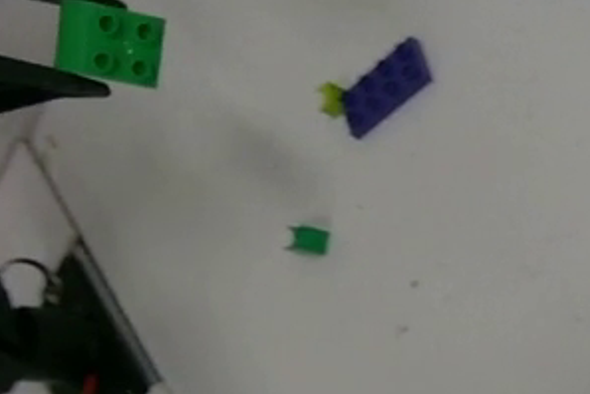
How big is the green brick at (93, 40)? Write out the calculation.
Physical span ≈ 4.5 cm
Edge pixels: (58, 33), (159, 53)
Apparent span = √((159 − 58)² + (53 − 33)²) = 103 px
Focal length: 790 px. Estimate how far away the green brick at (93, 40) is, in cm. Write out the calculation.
Depth = focal length × physical span / apparent span = 790 × 4.5 / 103 = 34.5 cm
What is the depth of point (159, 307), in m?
0.62
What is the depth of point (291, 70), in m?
0.55
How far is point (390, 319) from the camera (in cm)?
46.2
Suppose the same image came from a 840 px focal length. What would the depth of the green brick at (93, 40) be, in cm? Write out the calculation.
Depth = focal length × physical span / apparent span = 840 × 4.5 / 103 = 36.7 cm
